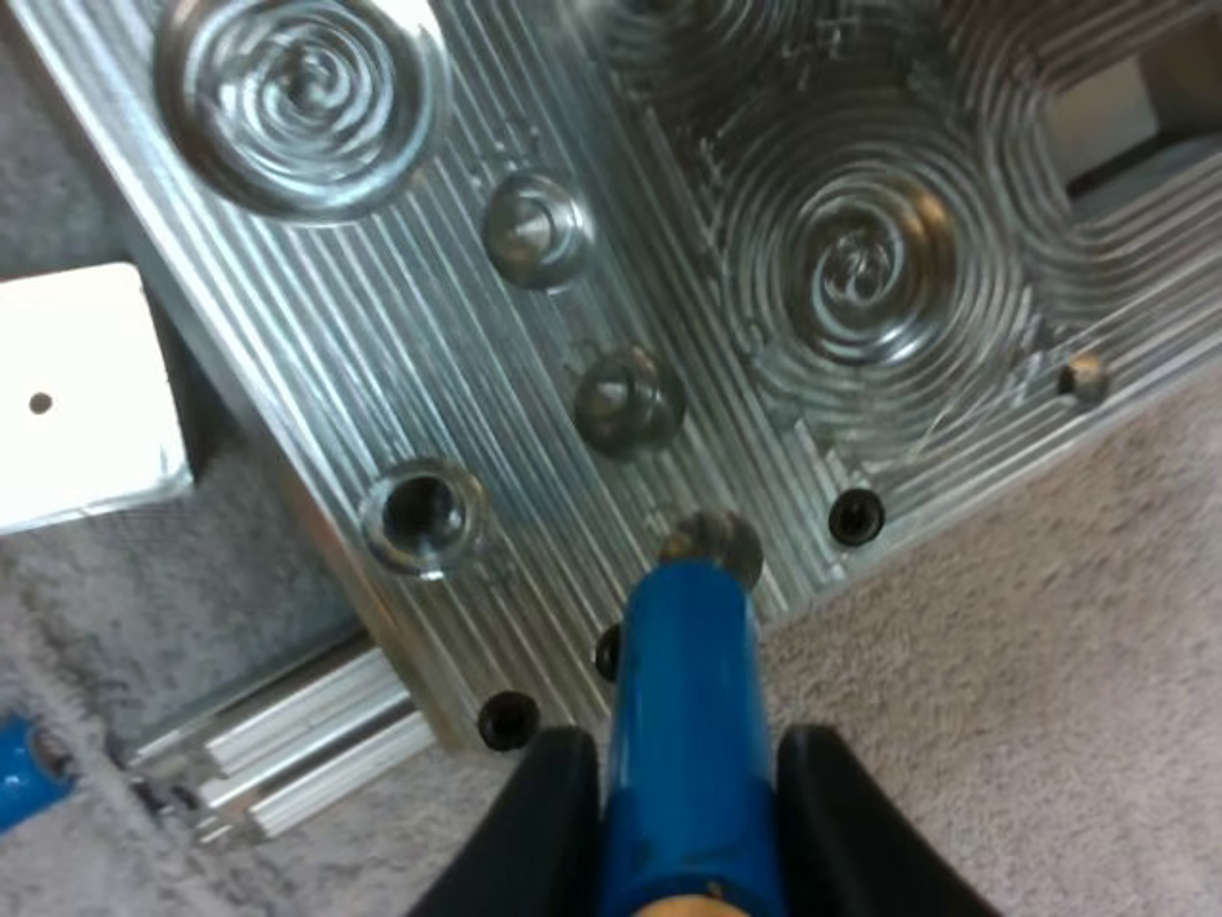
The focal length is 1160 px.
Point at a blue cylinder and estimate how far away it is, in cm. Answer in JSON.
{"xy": [690, 830], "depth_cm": 9.6}
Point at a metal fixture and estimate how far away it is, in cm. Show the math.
Pixel: (90, 434)
Endpoints: (50, 275), (98, 513)
Size in pixels = sqrt((98 - 50)^2 + (513 - 275)^2) = 243 px
Real size ≈ 3.9 cm
Distance from the camera = focal length * real size / size in pixels = 1160 * 3.9 / 243 = 18.6 cm
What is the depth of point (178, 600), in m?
0.23
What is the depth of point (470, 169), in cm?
17.2
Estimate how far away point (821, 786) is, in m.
0.10
